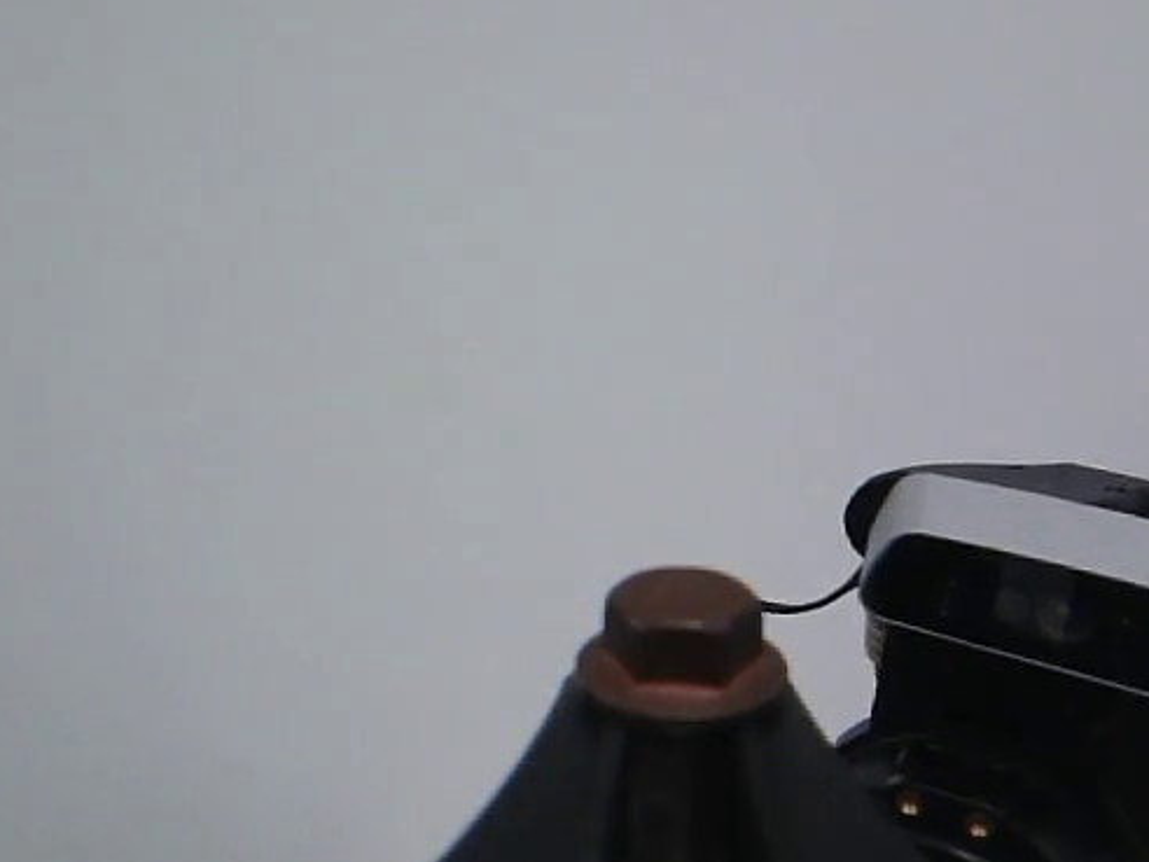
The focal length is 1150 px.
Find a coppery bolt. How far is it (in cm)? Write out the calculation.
Position in the image: (678, 624)
Edge pixels: (607, 620), (760, 631)
Span in pixels = sqrt((760 - 607)^2 + (631 - 620)^2) = 153 px
Actual span ≈ 1.5 cm
Distance from the camera = focal length * actual span / span in pixels = 1150 * 1.5 / 153 = 11.3 cm
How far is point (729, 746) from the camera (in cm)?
10.1
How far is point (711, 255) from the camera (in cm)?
69.0
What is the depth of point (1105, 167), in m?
0.64
